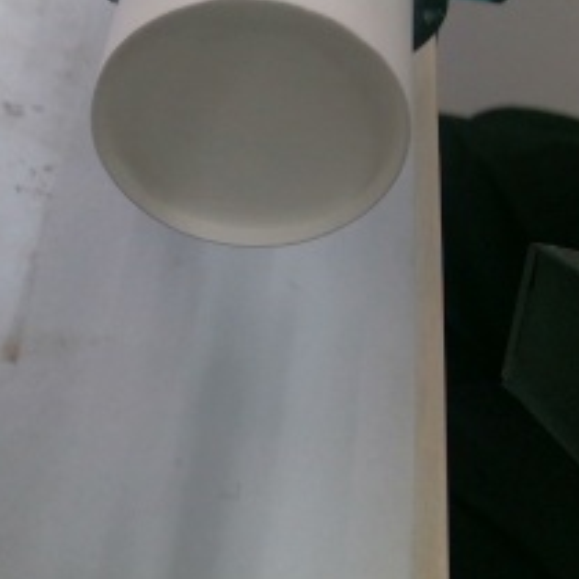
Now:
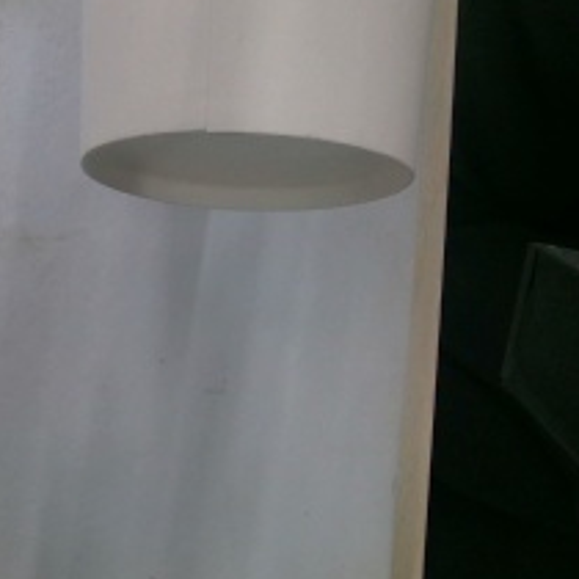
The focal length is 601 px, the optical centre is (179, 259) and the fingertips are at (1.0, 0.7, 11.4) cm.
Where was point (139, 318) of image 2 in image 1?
[160, 419]
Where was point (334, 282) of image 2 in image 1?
[344, 395]
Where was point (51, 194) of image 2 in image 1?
[87, 303]
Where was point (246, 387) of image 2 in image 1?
[260, 491]
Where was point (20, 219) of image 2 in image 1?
[58, 323]
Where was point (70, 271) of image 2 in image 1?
[99, 372]
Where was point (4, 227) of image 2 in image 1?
[43, 330]
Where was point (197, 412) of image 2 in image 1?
[211, 514]
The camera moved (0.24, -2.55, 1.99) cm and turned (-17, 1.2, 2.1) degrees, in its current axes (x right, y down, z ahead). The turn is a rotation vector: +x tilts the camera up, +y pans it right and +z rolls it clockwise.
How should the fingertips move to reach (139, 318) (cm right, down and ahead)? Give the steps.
Match in image 1: (160, 419)
Lens distortion: small
With the camera's turn undone = (160, 419) rotated by (17, -1.2, -2.1) degrees = (151, 238)
Shift in y = 238 - 318 = -80 px
Pixels from centre = 238 - 259 = -21 px
Depth = (focal length * move down - pixels from centre * move ahead) / shift = (601 * (-2.55) - (-21) * 1.99) / (-80) = (-1532.55 - (-41.79)) / (-80) = -1490.76 / (-80) = 18.6 cm
Right of the camera = (x - centre x) * depth / focal length = (139 - 179) * 18.6 / 601 = -1.2 cm
Down from the camera = (y - centre y) * depth / focal length = (318 - 259) * 18.6 / 601 = 1.8 cm
Offset = (right, down, depth) - fingertips = (-1.2, 1.8, 18.6) - (1.0, 0.7, 11.4) = (-2.2, 1.1, 7.2) cm
Would closing now pinch that exact spot? no
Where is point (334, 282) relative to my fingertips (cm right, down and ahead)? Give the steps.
Match in image 1: (344, 395)
Lens distortion: small
With the camera's turn undone = (344, 395) rotated by (17, -1.2, -2.1) degrees = (329, 208)
Shift in y = 208 - 282 = -74 px
Pixels from centre = 208 - 259 = -51 px
Depth = (focal length * move down - pixels from centre * move ahead) / shift = (601 * (-2.55) - (-51) * 1.99) / (-74) = (-1532.55 - (-101.49)) / (-74) = -1431.06 / (-74) = 19.3 cm
Right of the camera = (x - centre x) * depth / focal length = (334 - 179) * 19.3 / 601 = 5.0 cm
Down from the camera = (y - centre y) * depth / focal length = (282 - 259) * 19.3 / 601 = 0.7 cm
Offset = (right, down, depth) - fingertips = (5.0, 0.7, 19.3) - (1.0, 0.7, 11.4) = (4.0, 0.0, 7.9) cm
Would closing now pinch that exact spot? no
